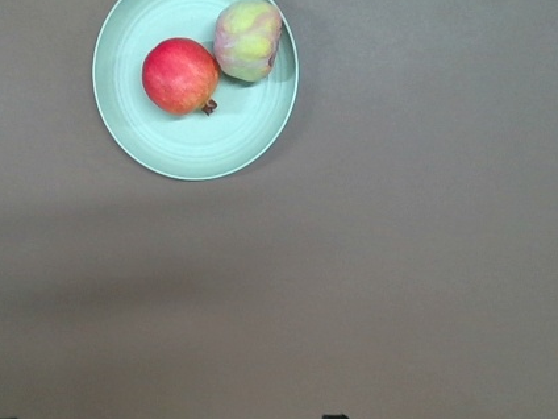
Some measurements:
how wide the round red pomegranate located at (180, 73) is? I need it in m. About 0.079 meters across.
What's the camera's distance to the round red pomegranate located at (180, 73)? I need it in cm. Depth: 50.8 centimeters.
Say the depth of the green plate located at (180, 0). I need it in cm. The camera is 55.4 centimeters from the green plate located at (180, 0).
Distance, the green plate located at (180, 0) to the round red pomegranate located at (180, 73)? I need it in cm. Best guess: 10.5 centimeters.
